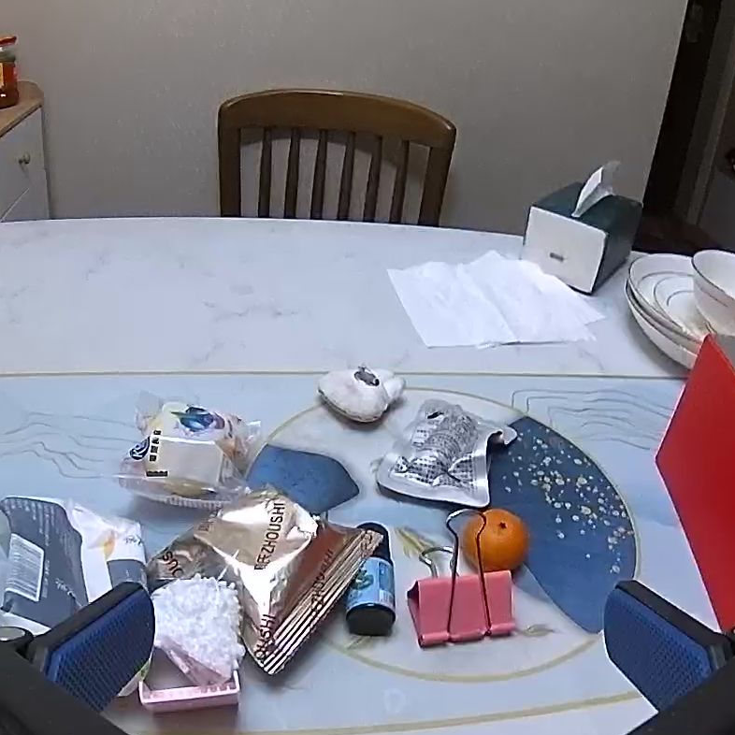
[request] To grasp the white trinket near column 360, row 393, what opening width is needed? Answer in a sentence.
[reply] The width of the white trinket near column 360, row 393 is 5.6 cm.
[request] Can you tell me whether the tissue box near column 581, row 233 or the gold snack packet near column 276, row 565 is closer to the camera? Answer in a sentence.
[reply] In the depth comparison of the tissue box near column 581, row 233 and the gold snack packet near column 276, row 565, the closer one is the gold snack packet.
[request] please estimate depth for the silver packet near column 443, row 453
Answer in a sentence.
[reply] Measured from the camera, the silver packet near column 443, row 453 is 44.7 cm away.
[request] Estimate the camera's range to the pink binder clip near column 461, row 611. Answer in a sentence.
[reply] The z-distance from the camera to the pink binder clip near column 461, row 611 is 34.9 cm.
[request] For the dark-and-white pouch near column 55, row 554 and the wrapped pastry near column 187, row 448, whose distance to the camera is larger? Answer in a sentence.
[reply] Looking at the dark-and-white pouch near column 55, row 554 and the wrapped pastry near column 187, row 448, the one further back is the wrapped pastry.
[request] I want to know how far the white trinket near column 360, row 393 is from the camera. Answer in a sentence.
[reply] The depth of the white trinket near column 360, row 393 is 47.6 cm.
